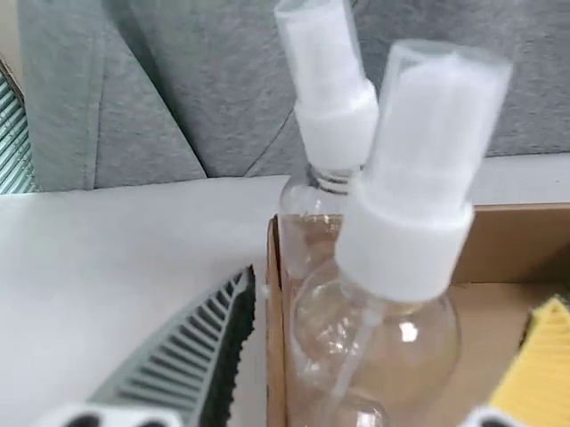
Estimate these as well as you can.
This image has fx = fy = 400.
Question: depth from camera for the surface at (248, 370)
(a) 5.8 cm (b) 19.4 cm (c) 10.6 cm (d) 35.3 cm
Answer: b

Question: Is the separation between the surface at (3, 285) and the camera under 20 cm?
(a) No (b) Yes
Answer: a

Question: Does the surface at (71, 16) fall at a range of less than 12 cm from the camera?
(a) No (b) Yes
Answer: a

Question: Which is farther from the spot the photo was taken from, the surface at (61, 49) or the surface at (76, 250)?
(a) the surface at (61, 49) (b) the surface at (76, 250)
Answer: b

